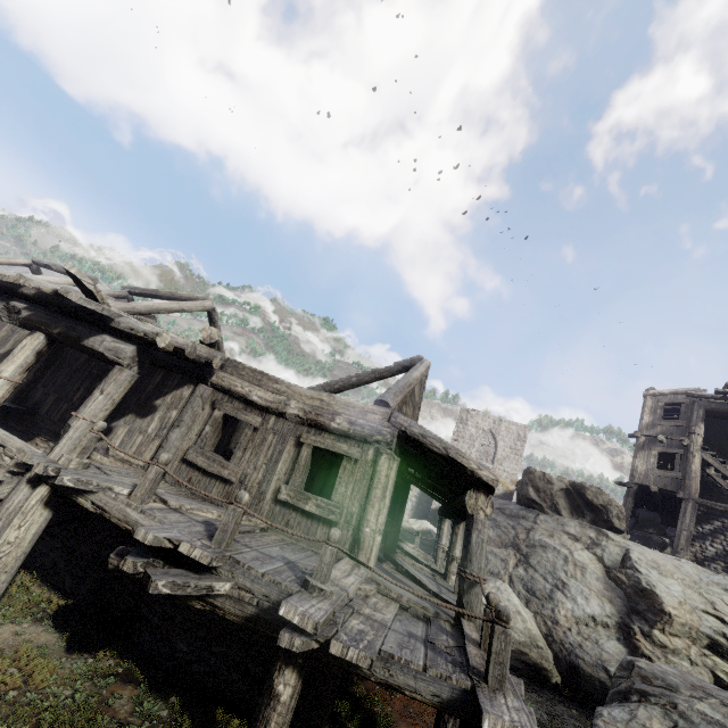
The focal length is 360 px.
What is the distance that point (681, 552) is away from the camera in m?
16.4

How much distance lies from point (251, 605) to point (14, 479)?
4.52 meters

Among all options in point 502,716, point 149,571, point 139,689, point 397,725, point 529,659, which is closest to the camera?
point 502,716

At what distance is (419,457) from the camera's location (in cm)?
863

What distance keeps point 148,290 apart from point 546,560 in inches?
804

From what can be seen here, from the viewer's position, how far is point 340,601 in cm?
471

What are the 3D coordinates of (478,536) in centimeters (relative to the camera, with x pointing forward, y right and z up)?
(661, 208, -313)

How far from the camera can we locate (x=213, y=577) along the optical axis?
469cm

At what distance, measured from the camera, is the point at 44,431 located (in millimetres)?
8727

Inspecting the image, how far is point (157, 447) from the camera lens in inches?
322

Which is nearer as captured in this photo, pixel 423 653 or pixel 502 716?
pixel 502 716

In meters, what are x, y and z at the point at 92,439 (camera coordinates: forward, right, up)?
(6.16, -4.59, -1.28)

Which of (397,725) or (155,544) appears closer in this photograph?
(155,544)

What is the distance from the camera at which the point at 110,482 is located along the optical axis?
566cm

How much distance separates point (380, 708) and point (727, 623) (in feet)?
39.4

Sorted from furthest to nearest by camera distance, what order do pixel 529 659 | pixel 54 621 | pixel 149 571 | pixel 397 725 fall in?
pixel 529 659, pixel 397 725, pixel 54 621, pixel 149 571

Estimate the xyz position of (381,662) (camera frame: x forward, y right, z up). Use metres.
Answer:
(4.11, 0.20, -3.37)

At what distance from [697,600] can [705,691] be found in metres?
7.03

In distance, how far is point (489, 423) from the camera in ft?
107

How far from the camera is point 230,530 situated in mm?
5066

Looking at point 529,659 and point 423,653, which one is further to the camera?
point 529,659

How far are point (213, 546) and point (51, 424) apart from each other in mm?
6782

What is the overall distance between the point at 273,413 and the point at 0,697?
5487 millimetres
